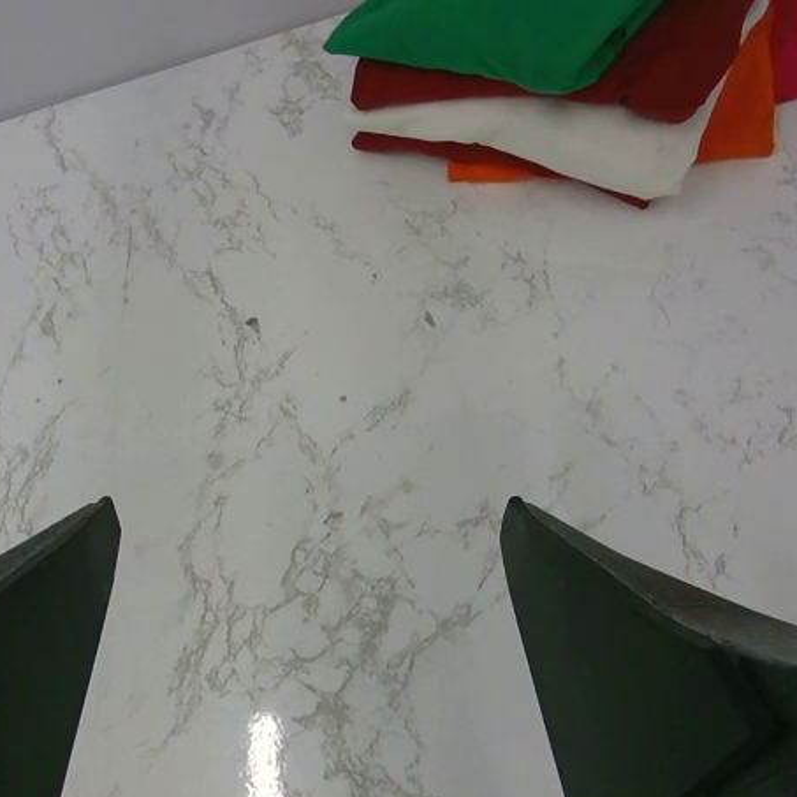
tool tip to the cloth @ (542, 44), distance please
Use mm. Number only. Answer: 336
